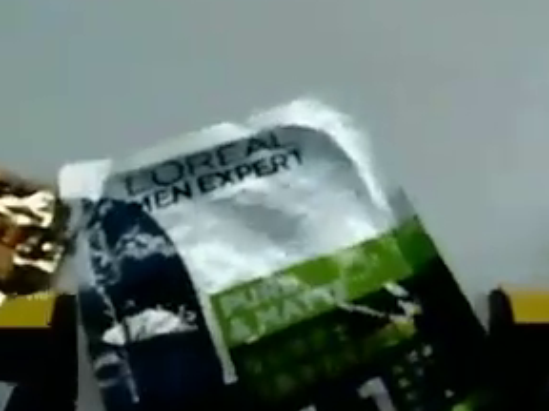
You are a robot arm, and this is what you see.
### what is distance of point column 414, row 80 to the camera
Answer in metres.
0.174m

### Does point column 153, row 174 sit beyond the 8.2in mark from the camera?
nope

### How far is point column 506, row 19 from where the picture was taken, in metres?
0.197m

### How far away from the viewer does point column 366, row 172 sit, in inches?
5.9in

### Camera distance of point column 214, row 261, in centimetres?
13.4cm

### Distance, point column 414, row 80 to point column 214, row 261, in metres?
0.120m

